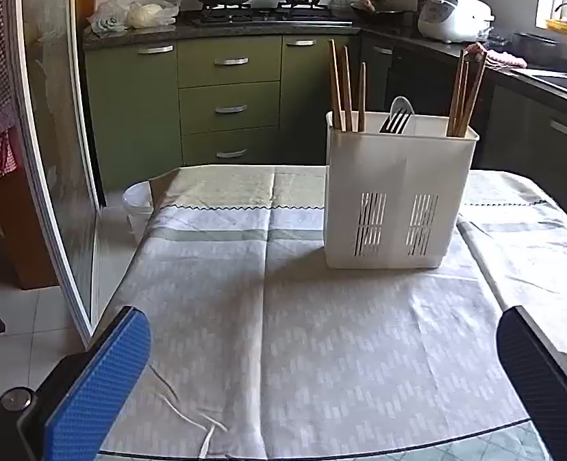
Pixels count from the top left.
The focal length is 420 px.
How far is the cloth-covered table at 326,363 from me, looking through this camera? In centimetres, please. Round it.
35 centimetres.
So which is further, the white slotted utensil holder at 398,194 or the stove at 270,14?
The stove.
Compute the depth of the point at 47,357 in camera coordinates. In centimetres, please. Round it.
116 centimetres.
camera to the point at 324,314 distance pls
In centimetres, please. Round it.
40 centimetres.
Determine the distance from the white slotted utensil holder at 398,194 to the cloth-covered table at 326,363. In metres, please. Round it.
0.17 metres.
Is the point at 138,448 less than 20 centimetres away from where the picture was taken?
Nope.
